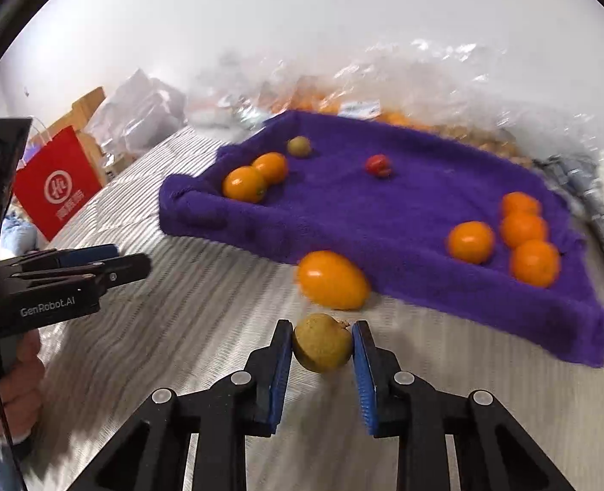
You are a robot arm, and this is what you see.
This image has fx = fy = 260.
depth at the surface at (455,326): 13.6 centimeters.
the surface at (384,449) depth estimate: 9.3 centimeters.
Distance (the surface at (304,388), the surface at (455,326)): 9.7 centimeters.
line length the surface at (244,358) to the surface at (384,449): 8.9 centimeters.
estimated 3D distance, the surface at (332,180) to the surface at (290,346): 17.5 centimeters.
